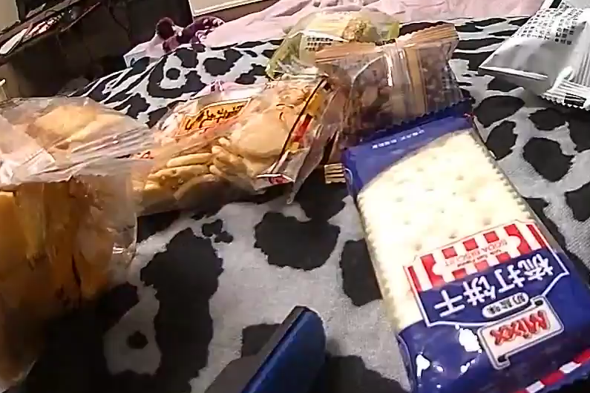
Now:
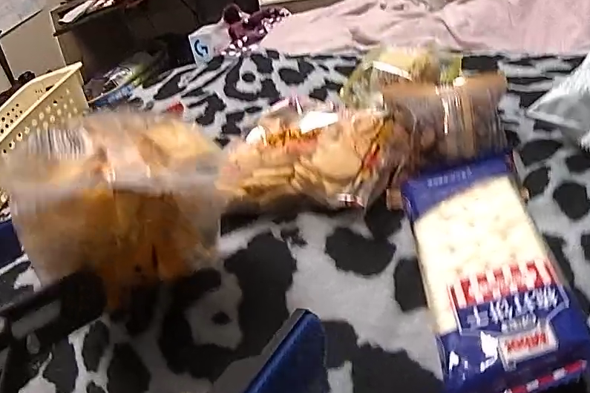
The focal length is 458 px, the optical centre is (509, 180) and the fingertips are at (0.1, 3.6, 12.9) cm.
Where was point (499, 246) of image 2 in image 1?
[466, 210]
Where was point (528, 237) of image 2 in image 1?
[501, 196]
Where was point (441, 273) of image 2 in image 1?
[396, 251]
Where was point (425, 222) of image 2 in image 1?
[371, 191]
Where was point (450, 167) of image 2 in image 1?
[397, 128]
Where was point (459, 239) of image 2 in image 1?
[415, 206]
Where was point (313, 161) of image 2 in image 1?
[232, 139]
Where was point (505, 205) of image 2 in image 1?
[468, 162]
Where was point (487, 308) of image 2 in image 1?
[459, 289]
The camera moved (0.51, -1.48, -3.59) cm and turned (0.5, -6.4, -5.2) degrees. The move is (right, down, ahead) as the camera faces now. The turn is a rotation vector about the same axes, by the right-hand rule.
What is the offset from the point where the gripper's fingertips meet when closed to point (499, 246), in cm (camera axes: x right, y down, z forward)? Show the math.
In image 1: (466, 210)
Lens distortion: small
With the camera's turn undone = (466, 210) rotated by (-0.5, 6.4, 5.2) degrees = (514, 212)
Disparity in y = 212 - 246 = -34 px
Pixels from centre = 212 - 180 = 32 px
Depth = (focal length · move down - pixels from centre · move ahead) / disparity = (458 · (-1.48) - 32 · (-3.59)) / (-34) = (-677.84 - (-114.88)) / (-34) = -562.96 / (-34) = 16.6 cm
Right of the camera = (x - centre x) · depth / focal length = (499 - 509) · 16.6 / 458 = -0.4 cm
Down from the camera = (y - centre y) · depth / focal length = (246 - 180) · 16.6 / 458 = 2.4 cm
From the fingertips = (right, down, depth) - fingertips = (-0.4, 2.4, 16.6) - (0.1, 3.6, 12.9) = (-0.5, -1.2, 3.7) cm
Would closing now pinch that exact spot? no
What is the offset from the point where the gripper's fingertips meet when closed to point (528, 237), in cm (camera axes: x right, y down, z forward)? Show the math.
In image 1: (501, 196)
Lens distortion: small
With the camera's turn undone = (501, 196) rotated by (-0.5, 6.4, 5.2) degrees = (551, 202)
Disparity in y = 202 - 237 = -35 px
Pixels from centre = 202 - 180 = 22 px
Depth = (focal length · move down - pixels from centre · move ahead) / disparity = (458 · (-1.48) - 22 · (-3.59)) / (-35) = (-677.84 - (-78.98)) / (-35) = -598.86 / (-35) = 17.1 cm
Right of the camera = (x - centre x) · depth / focal length = (528 - 509) · 17.1 / 458 = 0.7 cm
Down from the camera = (y - centre y) · depth / focal length = (237 - 180) · 17.1 / 458 = 2.1 cm
From the fingertips = (right, down, depth) - fingertips = (0.7, 2.1, 17.1) - (0.1, 3.6, 12.9) = (0.6, -1.5, 4.2) cm
Would closing now pinch that exact spot? no
